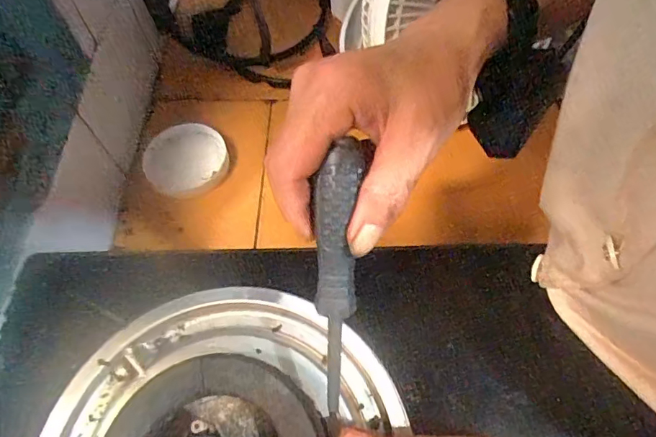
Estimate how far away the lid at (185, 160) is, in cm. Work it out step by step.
Opposite edges: (141, 160), (229, 160)
Real size ~ 8.5 cm
Size in the image = 229 - 141 = 88 px
Focal length ~ 480 px
Depth = focal length * real size / size in the image = 480 * 8.5 / 88 = 46.4 cm
